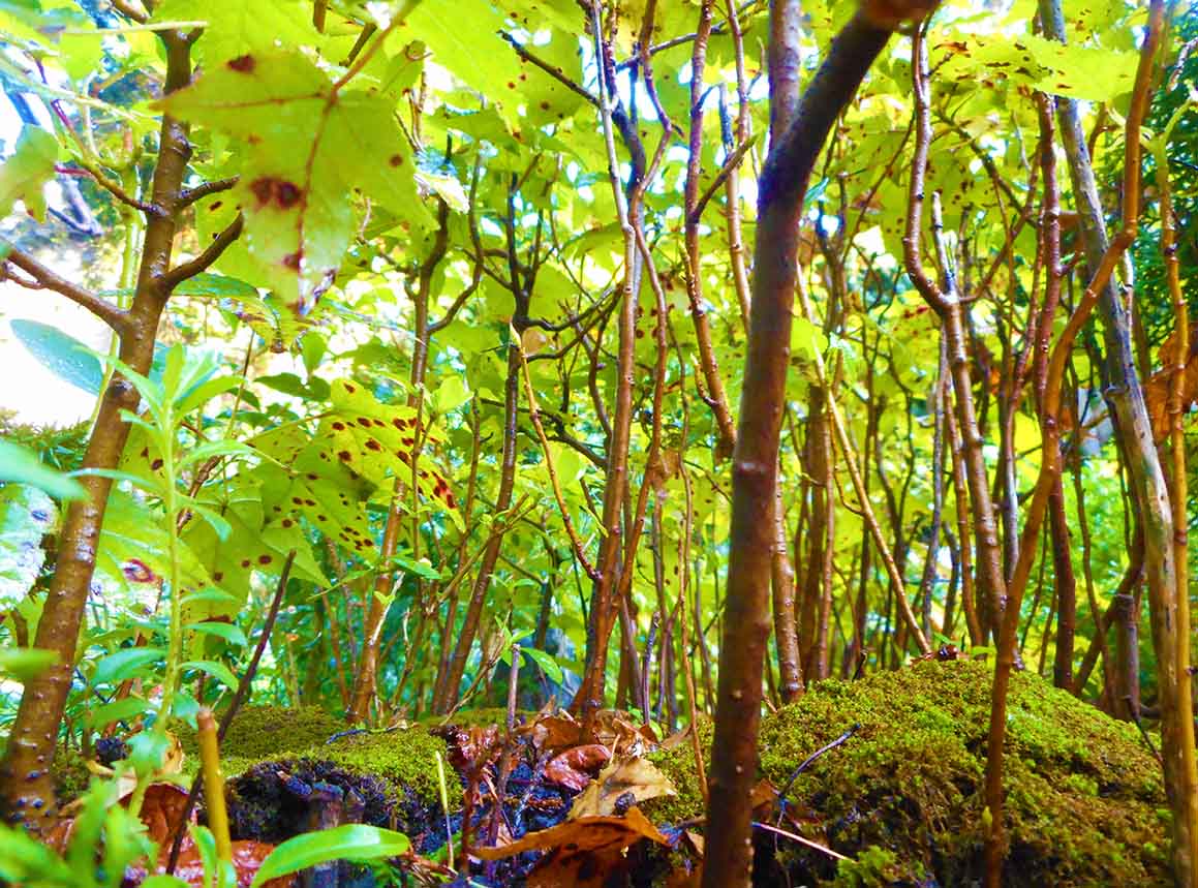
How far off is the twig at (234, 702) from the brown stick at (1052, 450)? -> 0.276 m
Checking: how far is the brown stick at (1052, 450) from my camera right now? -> 0.330 m
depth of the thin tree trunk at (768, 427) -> 0.272 m
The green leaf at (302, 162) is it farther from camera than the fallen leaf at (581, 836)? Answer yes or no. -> no
